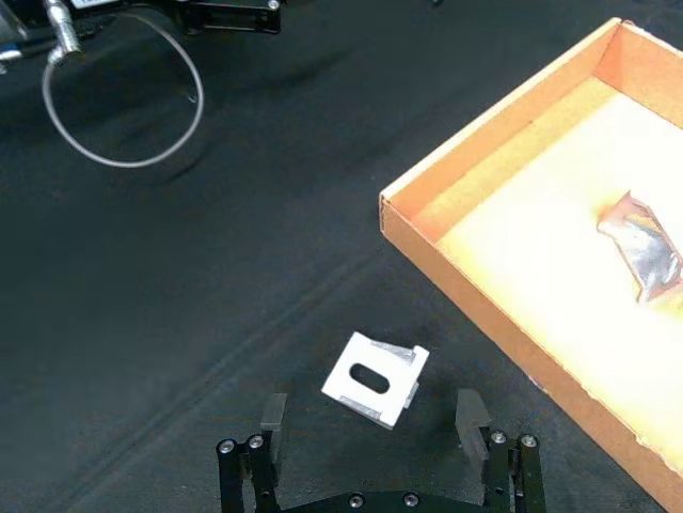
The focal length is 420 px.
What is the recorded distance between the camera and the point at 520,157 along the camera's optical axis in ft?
0.88

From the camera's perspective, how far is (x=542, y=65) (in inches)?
12.03

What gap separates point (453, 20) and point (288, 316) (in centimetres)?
26.9

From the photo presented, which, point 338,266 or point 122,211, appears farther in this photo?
point 122,211

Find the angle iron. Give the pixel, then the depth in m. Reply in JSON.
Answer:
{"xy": [376, 378], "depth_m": 0.212}

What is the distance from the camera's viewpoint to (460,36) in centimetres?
32.4

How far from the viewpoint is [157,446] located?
0.21 meters

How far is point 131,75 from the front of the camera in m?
0.33

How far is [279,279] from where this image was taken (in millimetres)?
245

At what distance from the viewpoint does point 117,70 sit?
12.96 inches

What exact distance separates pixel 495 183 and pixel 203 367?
0.20 metres

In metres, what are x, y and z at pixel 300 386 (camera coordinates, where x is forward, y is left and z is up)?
(0.218, 0.021, -0.067)

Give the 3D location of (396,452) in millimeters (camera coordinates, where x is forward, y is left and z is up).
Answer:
(201, -27, -94)

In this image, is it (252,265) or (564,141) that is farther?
(564,141)

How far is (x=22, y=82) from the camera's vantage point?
0.33 metres

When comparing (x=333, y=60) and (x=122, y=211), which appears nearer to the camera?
(x=122, y=211)

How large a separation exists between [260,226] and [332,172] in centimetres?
5.9

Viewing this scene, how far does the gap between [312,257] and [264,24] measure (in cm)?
12.8
